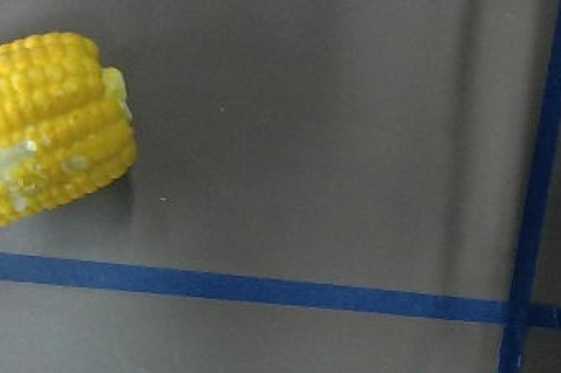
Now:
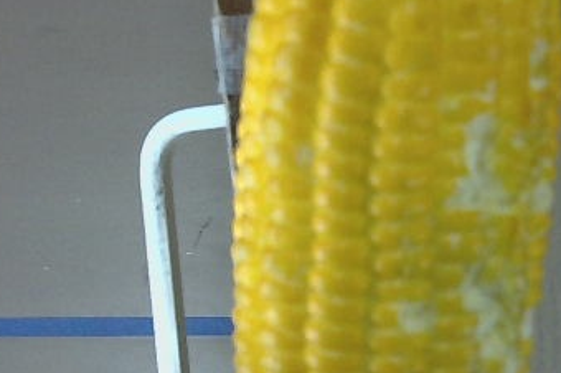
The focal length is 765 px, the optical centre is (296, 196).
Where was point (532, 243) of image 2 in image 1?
moved
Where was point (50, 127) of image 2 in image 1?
out of view
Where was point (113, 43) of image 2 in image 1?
out of view
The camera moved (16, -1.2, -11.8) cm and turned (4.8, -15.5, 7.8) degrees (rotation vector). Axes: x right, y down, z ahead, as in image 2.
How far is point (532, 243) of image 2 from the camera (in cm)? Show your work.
In image 1: it moved, so can't triangulate
Depth ≈ 10.7 cm
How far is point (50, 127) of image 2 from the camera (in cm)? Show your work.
In image 1: out of view, so can't triangulate
Depth ≈ 39.6 cm
